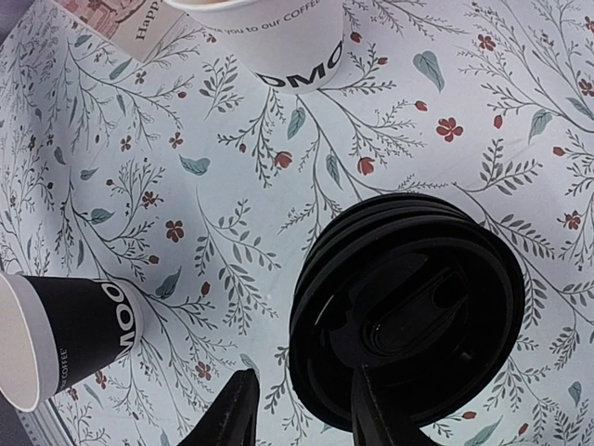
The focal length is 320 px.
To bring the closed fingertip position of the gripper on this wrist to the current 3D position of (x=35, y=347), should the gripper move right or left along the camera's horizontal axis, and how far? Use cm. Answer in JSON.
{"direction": "left", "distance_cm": 13.6}

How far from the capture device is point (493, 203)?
6.73 inches

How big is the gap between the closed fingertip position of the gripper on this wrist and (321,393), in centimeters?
2.3

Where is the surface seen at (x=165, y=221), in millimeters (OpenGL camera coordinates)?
(-98, 0, -220)

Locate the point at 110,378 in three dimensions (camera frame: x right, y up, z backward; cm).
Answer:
(-16.9, -14.2, -22.6)

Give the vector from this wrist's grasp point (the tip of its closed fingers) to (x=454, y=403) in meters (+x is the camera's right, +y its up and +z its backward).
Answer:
(0.068, -0.028, -0.019)

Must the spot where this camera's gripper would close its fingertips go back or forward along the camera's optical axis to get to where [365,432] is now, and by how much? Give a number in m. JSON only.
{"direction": "back", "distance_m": 0.020}

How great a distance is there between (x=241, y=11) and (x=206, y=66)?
13.6cm

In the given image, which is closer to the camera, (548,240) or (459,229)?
(459,229)

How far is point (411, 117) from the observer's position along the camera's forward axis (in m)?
0.186

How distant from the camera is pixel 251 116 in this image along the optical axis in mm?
210

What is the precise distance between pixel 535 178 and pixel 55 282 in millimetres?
315

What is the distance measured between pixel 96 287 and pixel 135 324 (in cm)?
4.2

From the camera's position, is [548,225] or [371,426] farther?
[548,225]

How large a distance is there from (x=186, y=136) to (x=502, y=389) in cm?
28.8

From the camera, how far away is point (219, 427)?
6.0 cm

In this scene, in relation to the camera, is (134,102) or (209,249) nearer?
(209,249)

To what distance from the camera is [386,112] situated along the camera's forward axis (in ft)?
0.622

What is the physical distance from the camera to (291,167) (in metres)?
0.201

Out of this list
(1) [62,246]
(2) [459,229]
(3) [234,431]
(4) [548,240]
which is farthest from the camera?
(1) [62,246]

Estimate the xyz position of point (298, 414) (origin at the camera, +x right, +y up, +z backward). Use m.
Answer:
(0.000, -0.132, -0.189)

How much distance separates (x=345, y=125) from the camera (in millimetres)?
195

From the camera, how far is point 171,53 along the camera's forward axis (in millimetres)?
233

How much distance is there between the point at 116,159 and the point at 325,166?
0.178m

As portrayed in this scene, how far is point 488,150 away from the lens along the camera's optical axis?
0.173m

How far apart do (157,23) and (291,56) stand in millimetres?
164

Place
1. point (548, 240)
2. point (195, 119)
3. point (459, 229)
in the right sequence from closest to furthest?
point (459, 229) < point (548, 240) < point (195, 119)
